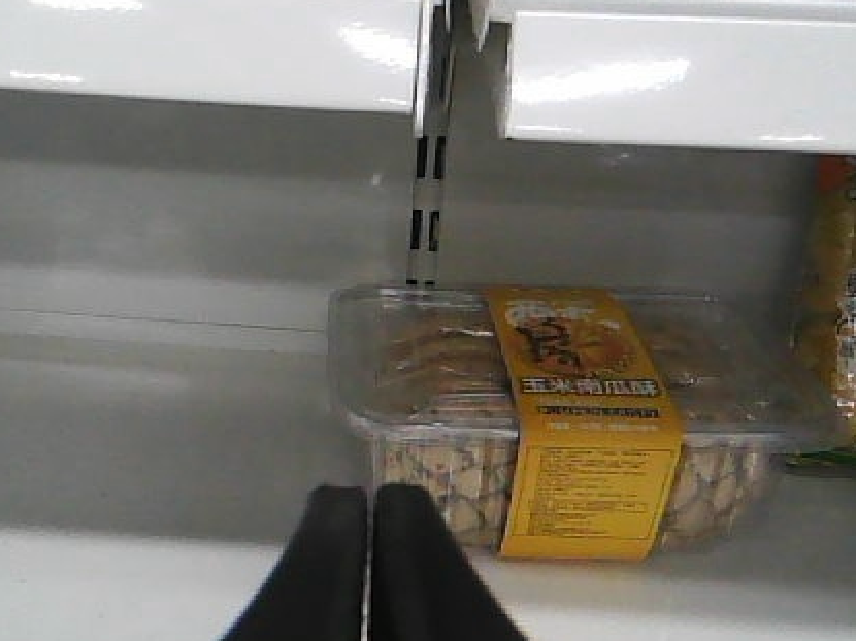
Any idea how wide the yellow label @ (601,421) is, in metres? Around 0.072 m
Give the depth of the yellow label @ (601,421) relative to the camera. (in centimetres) Around 45.5 cm
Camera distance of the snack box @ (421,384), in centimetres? Around 49.1 cm
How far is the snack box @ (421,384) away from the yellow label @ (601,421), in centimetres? Around 8.7 cm
